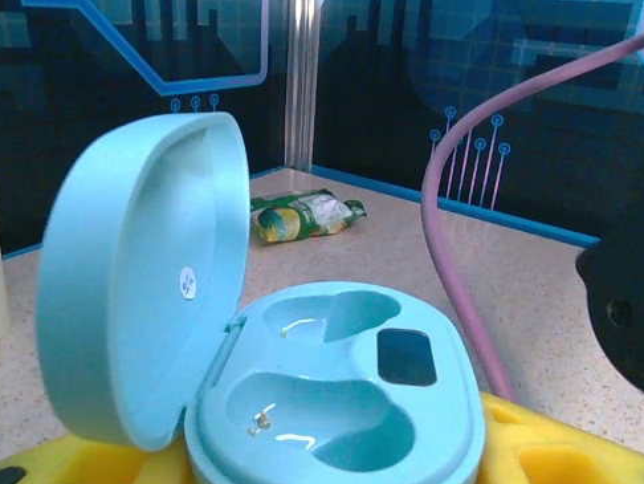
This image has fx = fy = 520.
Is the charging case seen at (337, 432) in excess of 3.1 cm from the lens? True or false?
True
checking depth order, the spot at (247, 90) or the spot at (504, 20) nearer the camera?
spot at (504, 20)
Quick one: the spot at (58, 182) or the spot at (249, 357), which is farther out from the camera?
spot at (58, 182)
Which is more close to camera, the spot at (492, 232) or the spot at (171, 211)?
spot at (171, 211)
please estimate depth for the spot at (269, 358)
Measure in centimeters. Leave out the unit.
7.8
